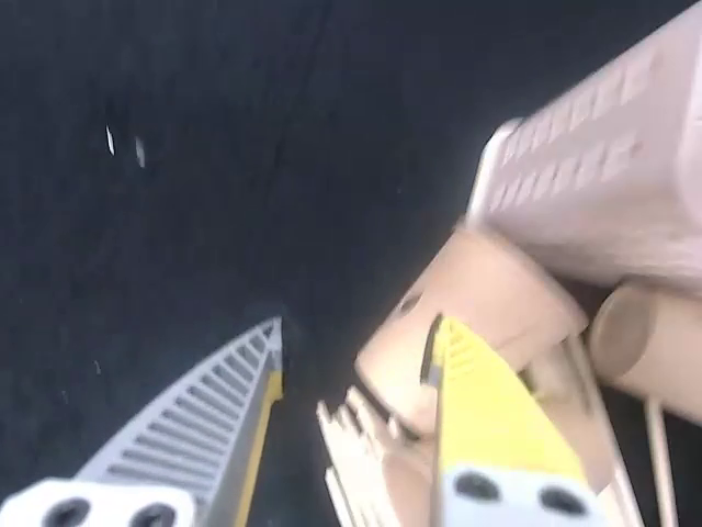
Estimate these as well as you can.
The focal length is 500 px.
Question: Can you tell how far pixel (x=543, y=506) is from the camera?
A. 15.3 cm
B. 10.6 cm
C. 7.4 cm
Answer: C

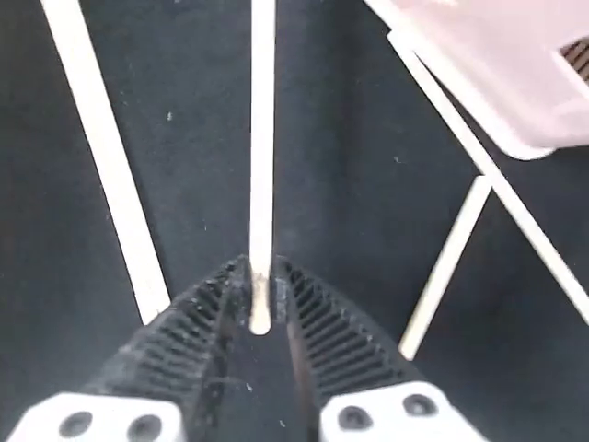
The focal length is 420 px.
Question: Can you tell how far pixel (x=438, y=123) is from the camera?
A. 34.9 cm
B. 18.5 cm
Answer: B

